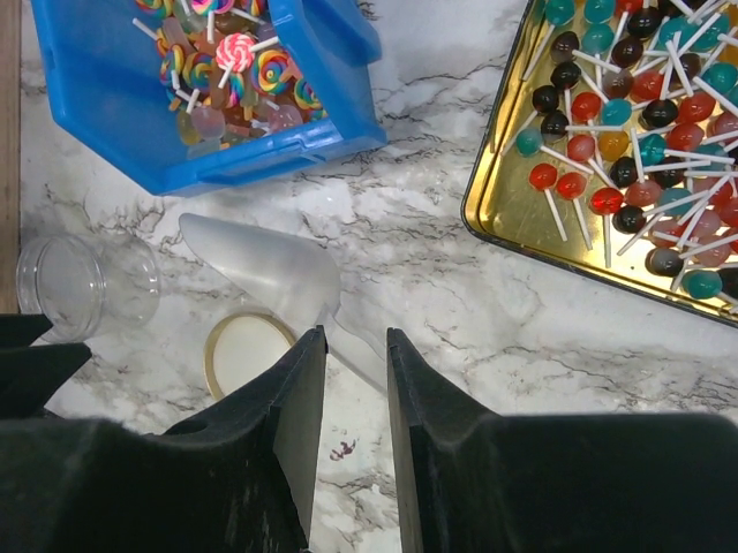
Is the translucent plastic scoop less than 30 centimeters away from the gripper tips or not?
Yes.

How much more must the gripper move forward for its fingers to be level with the gold tin seen at 505,212?
It's 11.2 centimeters.

How far is the gold tin seen at 505,212 displaced sideways from the gripper fingers?
It comes to 8.1 centimeters right.

Left or right of the claw is the blue bin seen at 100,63?
I'm going with left.

I need the approach-axis distance from the fingertips to the blue bin.
The blue bin: 17.6 centimeters.

